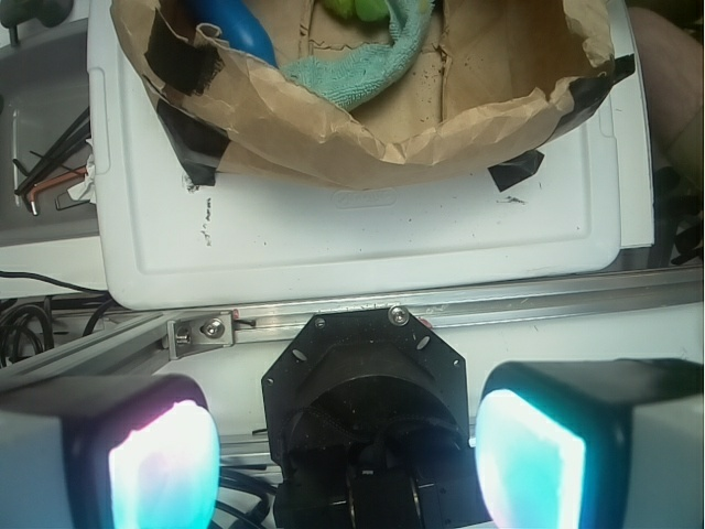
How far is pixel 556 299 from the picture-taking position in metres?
0.280

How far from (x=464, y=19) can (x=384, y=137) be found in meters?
0.108

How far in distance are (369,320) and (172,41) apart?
0.205m

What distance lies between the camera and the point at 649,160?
278 mm

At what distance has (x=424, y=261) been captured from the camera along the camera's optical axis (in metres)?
0.278

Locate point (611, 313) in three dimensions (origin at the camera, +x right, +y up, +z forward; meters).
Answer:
(0.228, -0.036, 0.286)

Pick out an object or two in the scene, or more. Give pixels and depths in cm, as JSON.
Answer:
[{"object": "aluminium rail", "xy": [497, 304], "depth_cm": 28.1}, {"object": "blue bottle", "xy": [237, 29], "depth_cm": 24.0}, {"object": "bag", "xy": [332, 132], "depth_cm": 15.0}, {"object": "white tray", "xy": [364, 243], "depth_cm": 27.8}]

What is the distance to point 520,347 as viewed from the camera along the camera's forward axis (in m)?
0.288

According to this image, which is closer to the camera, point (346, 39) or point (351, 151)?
point (351, 151)

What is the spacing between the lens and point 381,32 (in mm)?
270

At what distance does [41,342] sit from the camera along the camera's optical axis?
29.9 cm

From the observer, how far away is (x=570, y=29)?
0.170m

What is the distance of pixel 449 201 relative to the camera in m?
0.276

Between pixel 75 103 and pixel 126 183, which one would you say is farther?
pixel 75 103

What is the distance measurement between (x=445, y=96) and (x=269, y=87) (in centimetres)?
16.5

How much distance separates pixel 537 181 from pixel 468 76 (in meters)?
0.096

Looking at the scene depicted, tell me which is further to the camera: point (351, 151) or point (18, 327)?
point (18, 327)

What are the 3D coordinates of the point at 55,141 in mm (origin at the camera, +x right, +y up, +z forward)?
(-277, 127, 339)
